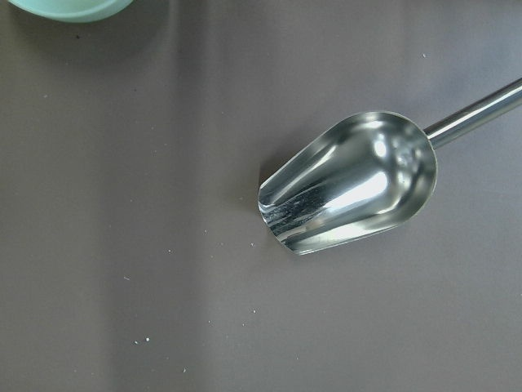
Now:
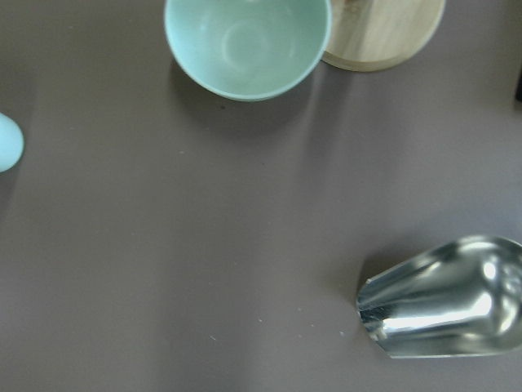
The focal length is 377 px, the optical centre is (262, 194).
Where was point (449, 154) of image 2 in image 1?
[325, 38]
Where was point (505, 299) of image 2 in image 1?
[399, 172]
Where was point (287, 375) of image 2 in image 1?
[209, 296]
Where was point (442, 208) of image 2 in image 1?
[328, 97]
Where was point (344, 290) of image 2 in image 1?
[247, 201]
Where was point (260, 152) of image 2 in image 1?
[129, 77]
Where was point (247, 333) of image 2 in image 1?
[160, 266]
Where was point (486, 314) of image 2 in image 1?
[384, 191]
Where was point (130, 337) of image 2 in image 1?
[44, 297]
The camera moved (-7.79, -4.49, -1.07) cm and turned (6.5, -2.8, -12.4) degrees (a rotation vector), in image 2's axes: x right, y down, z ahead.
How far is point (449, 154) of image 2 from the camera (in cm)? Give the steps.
In image 1: (325, 38)
Lens distortion: small
With the camera's turn undone = (325, 38) rotated by (-6.5, 2.8, 12.4) degrees = (368, 103)
Shift in x = 368 - 449 = -81 px
Pixels from centre = 368 - 262 = 106 px
Depth = (focal length * move right - pixels from centre * move ahead) / shift = (377 * (-7.79) - 106 * (-1.07)) / (-81) = (-2936.83 - (-113.42)) / (-81) = -2823.41 / (-81) = 34.9 cm
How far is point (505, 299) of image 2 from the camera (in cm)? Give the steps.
In image 1: (399, 172)
Lens distortion: small
With the camera's turn undone = (399, 172) rotated by (-6.5, 2.8, 12.4) degrees = (418, 247)
Shift in x = 418 - 505 = -87 px
Pixels from centre = 418 - 262 = 156 px
Depth = (focal length * move right - pixels from centre * move ahead) / shift = (377 * (-7.79) - 156 * (-1.07)) / (-87) = (-2936.83 - (-166.92)) / (-87) = -2769.91 / (-87) = 31.8 cm
